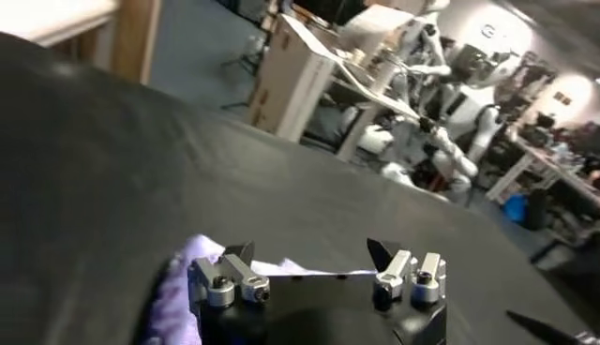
Taking depth into account, the shirt seen at column 175, row 302 and point column 46, row 315 are 10cm apart.
The image puts point column 449, row 184 at a depth of 220cm.
Of the two, the shirt seen at column 175, row 302 and point column 362, row 170, the one nearest the camera is the shirt seen at column 175, row 302.
